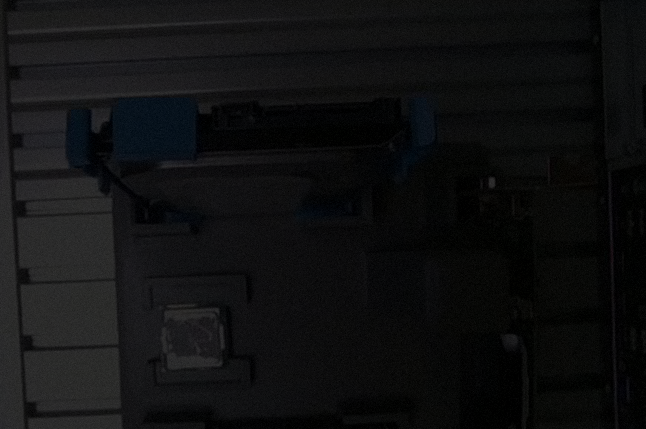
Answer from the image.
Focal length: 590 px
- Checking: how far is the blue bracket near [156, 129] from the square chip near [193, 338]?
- 16.4 centimeters.
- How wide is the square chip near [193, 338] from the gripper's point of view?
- 3.6 centimeters.
